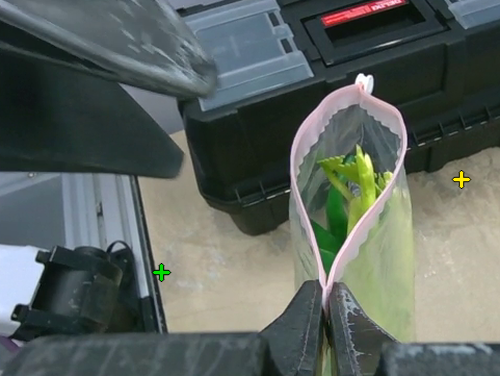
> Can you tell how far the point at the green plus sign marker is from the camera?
About 0.564 m
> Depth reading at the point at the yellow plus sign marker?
About 0.532 m
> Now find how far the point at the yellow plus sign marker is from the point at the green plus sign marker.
About 0.385 m
